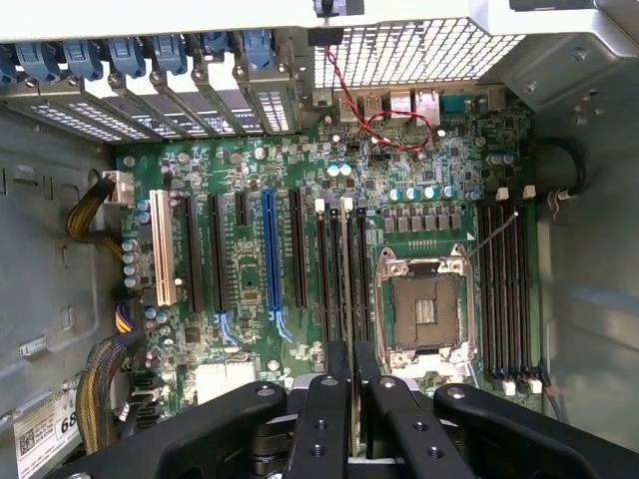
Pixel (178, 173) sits 30.4 cm from the camera.
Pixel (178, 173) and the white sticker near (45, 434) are 19.0 cm apart.
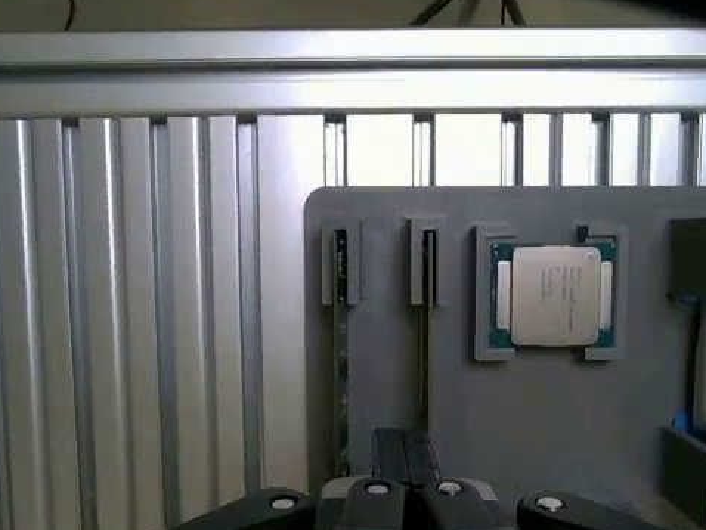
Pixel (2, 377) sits 27.2 cm from the camera.
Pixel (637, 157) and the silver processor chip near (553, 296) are 8.0 cm apart.
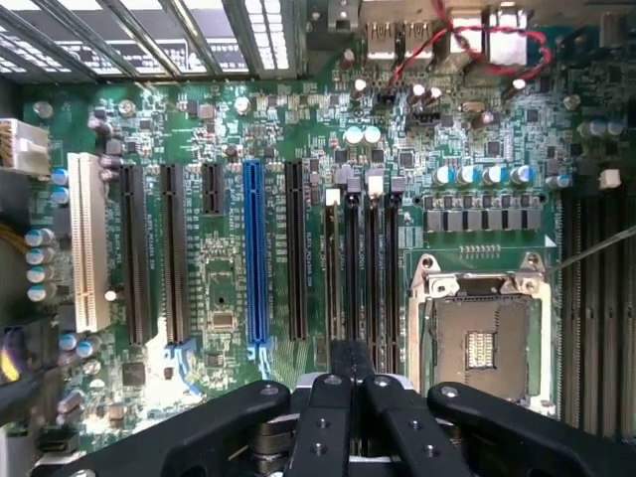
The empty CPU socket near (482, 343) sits 20.6 cm from the camera.
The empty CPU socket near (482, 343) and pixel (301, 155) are 13.7 cm apart.
